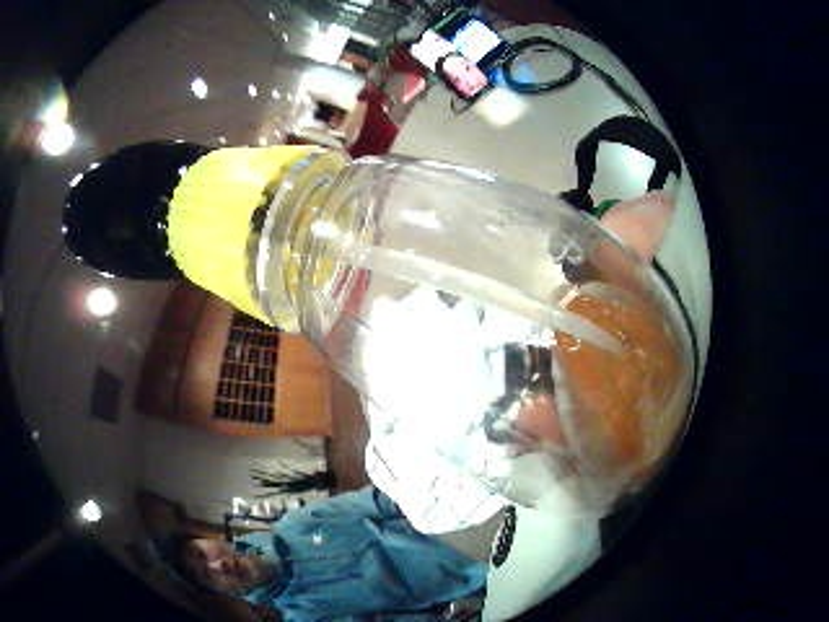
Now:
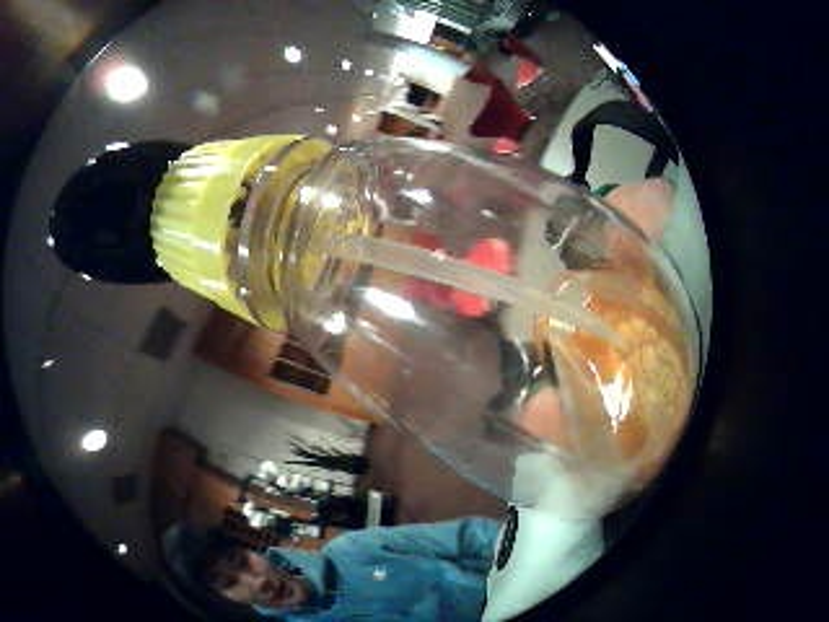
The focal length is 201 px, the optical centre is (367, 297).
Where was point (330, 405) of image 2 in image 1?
[283, 431]
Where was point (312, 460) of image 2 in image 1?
[280, 488]
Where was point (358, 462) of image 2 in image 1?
[327, 478]
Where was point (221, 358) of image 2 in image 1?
[165, 410]
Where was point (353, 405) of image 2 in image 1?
[302, 425]
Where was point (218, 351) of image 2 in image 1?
[160, 402]
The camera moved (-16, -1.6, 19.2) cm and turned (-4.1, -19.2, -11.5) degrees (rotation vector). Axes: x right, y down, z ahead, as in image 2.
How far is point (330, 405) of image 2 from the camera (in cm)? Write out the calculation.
Same point in image 1: (283, 431)
Lens distortion: too large to triangulate
Depth by eye ≈ 243.1 cm
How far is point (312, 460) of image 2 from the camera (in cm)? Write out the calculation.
Same point in image 1: (280, 488)
Lens distortion: too large to triangulate
Depth by eye ≈ 217.3 cm
